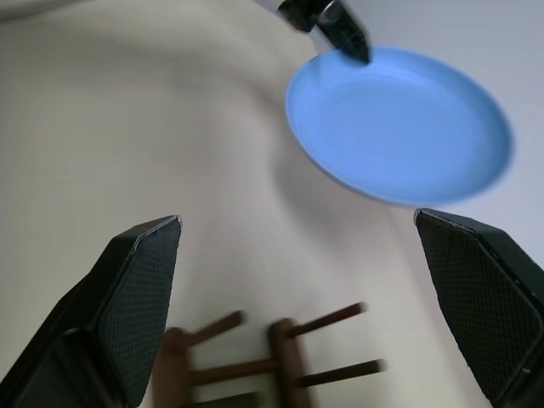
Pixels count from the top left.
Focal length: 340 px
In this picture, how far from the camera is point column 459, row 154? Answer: 11 inches from the camera.
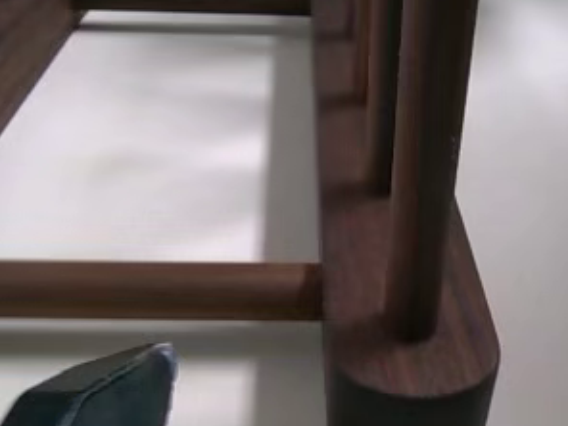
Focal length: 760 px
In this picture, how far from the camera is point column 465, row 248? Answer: 5 inches from the camera.
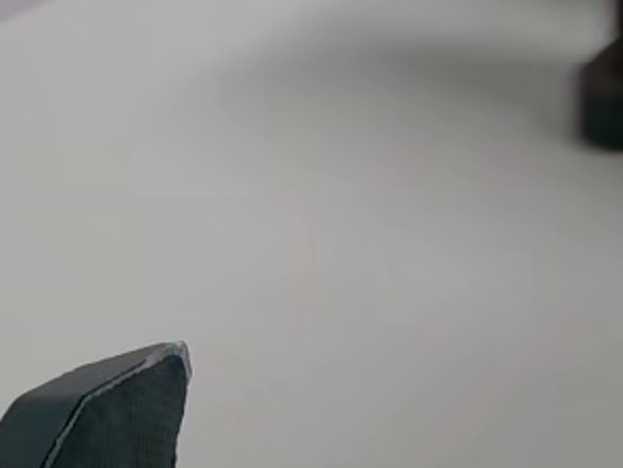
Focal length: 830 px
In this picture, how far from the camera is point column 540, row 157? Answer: 10 inches from the camera.
